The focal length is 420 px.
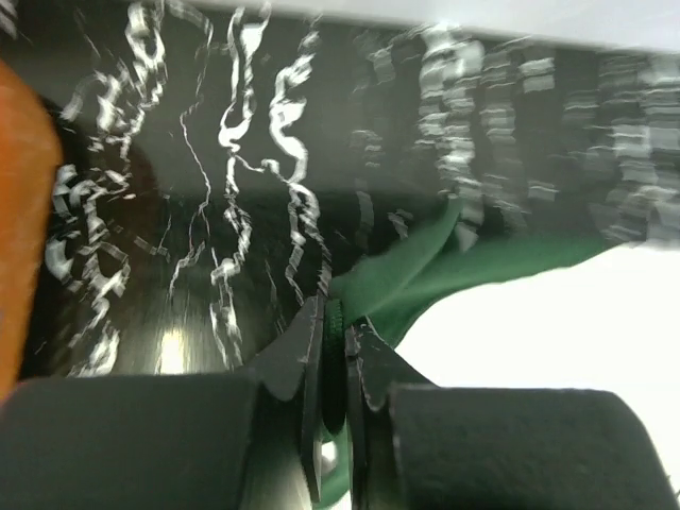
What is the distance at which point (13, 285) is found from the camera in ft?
0.788

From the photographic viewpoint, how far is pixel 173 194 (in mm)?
303

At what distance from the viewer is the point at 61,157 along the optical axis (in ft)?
0.948

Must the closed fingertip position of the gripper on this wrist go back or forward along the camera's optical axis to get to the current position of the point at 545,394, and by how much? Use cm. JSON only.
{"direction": "back", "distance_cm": 11.5}

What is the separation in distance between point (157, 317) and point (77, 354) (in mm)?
60

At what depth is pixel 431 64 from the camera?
338 mm

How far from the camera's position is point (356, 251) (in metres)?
0.326

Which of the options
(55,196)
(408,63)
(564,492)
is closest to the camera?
(564,492)

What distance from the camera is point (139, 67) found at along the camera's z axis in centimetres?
29.9

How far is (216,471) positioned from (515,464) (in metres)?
0.030

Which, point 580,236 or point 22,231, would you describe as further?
point 580,236

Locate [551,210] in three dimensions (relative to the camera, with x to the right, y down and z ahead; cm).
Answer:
(18.2, -4.2, 35.7)

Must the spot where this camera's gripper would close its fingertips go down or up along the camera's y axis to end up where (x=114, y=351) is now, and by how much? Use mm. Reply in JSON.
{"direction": "down", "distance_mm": 47}

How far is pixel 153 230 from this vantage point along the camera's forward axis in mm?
300

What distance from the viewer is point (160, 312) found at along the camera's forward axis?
0.301 m

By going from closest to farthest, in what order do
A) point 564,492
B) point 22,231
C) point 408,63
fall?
point 564,492 < point 22,231 < point 408,63

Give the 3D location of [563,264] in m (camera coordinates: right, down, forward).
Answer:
(0.194, 0.004, 0.360)

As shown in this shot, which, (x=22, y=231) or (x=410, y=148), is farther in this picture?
(x=410, y=148)

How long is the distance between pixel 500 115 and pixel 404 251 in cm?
14.5

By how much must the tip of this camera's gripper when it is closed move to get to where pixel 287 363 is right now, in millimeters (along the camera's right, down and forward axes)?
(-10, 3, -59)

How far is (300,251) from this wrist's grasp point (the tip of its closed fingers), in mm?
174

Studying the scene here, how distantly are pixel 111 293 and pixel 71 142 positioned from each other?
111 mm

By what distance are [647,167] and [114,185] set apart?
0.452 m

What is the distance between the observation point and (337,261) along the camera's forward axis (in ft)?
1.062

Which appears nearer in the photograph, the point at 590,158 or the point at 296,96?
the point at 296,96

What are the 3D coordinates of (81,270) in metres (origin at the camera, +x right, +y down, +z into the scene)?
(-0.185, 0.008, 0.291)

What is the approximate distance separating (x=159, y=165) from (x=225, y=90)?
0.243ft
